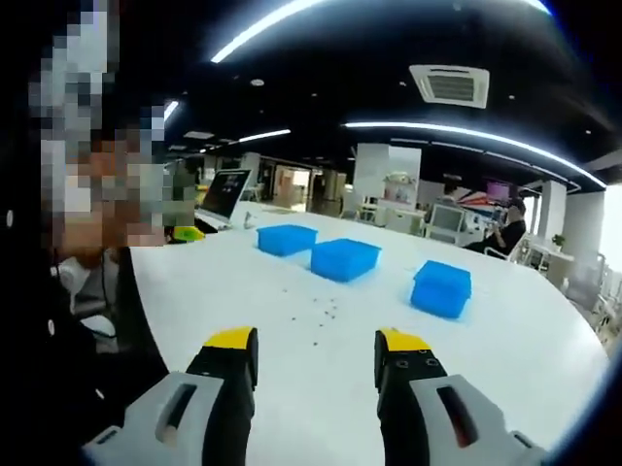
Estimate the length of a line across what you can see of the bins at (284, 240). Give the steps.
Physical span: about 18.0 cm
Edge pixels: (257, 242), (315, 238)
Span in the image = sqrt((315 - 257)^2 + (242 - 238)^2) = 58 px
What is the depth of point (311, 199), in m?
4.67
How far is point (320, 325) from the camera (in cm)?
28.0
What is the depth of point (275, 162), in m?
4.60
